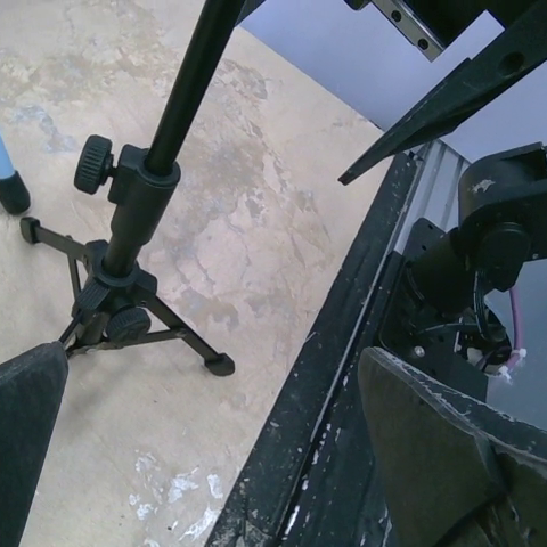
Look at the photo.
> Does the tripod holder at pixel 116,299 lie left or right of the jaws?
Left, judging by the image.
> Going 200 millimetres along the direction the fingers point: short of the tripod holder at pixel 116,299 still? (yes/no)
No
